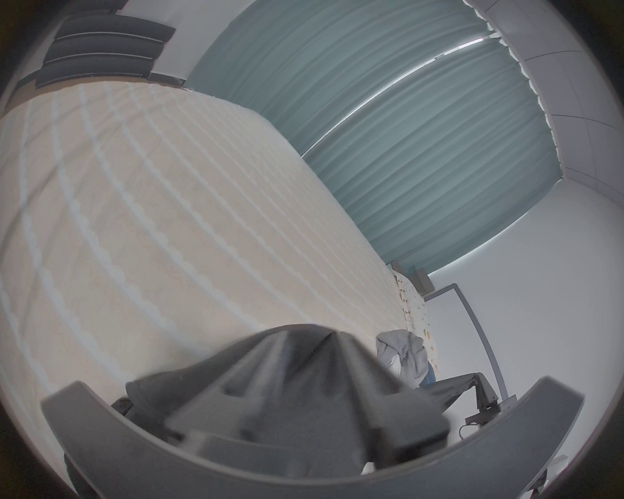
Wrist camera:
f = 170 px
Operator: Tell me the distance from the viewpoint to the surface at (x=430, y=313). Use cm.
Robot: approximately 120 centimeters
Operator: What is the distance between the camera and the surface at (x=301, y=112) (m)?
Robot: approximately 1.13 meters
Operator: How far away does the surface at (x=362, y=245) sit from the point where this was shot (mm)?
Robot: approximately 1017 millimeters
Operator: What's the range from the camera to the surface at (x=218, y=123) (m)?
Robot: approximately 0.45 meters
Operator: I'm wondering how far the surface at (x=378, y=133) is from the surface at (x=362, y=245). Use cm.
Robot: approximately 90 centimeters
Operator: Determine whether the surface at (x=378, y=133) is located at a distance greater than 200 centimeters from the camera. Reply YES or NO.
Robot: NO
